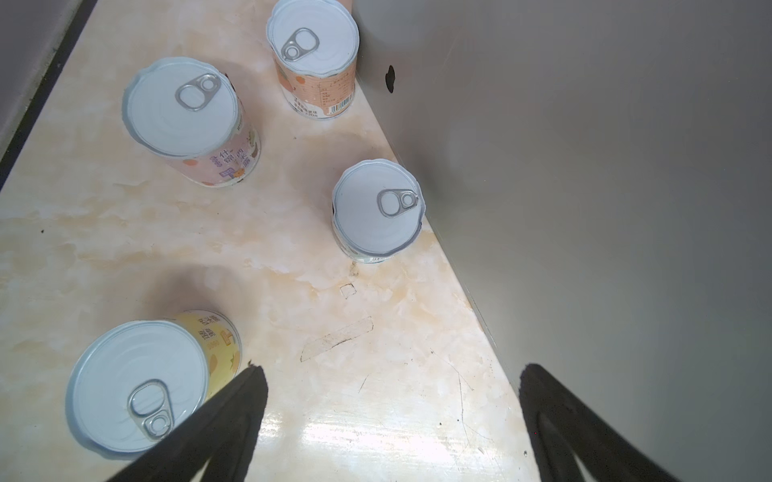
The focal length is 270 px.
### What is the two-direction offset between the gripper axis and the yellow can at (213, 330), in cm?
12.9 cm left; 6.4 cm down.

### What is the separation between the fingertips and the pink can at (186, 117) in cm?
Roughly 21.8 cm.

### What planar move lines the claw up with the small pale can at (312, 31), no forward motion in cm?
6.2 cm left; 12.5 cm up.

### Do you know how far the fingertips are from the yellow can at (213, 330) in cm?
Roughly 16.8 cm.

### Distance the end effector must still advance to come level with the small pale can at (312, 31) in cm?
Roughly 20.9 cm.

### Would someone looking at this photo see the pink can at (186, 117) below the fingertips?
No.

